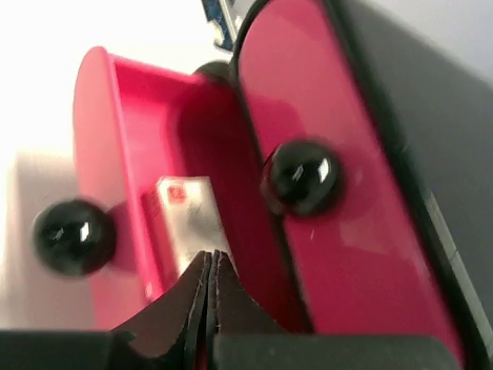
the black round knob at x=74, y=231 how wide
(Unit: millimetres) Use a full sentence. From the image, the width of the black round knob at x=74, y=231 is estimated at 28 millimeters.
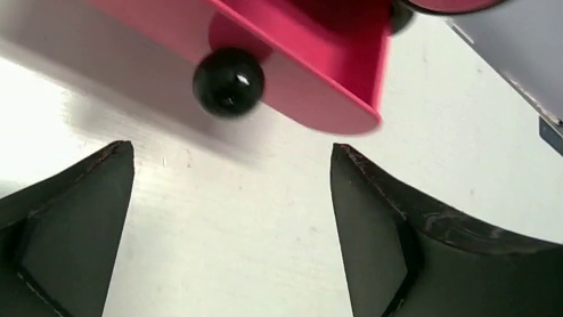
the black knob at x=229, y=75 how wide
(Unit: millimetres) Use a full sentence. From the image, the width of the black knob at x=229, y=75 is estimated at 29 millimeters.
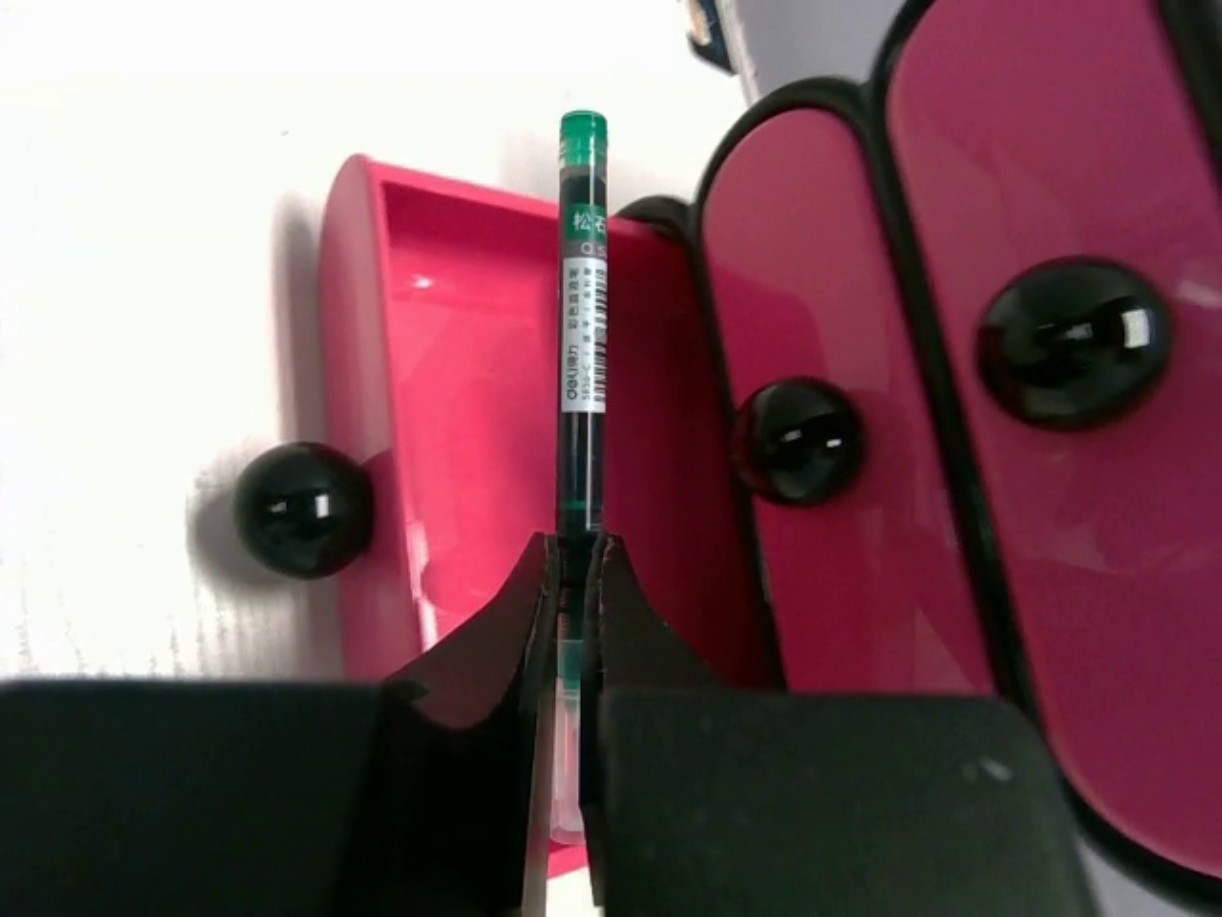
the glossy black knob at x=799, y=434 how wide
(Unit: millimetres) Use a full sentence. From the image, the width of the glossy black knob at x=799, y=434 is estimated at 29 millimeters.
